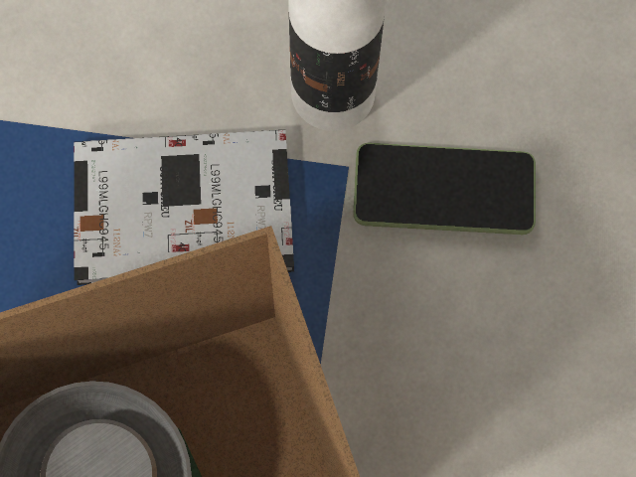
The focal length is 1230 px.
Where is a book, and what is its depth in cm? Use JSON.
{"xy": [175, 198], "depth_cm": 106.8}
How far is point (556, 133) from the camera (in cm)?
110.7
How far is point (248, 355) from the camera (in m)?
1.036
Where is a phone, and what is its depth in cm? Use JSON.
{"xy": [444, 189], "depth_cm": 108.0}
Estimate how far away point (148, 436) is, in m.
0.947
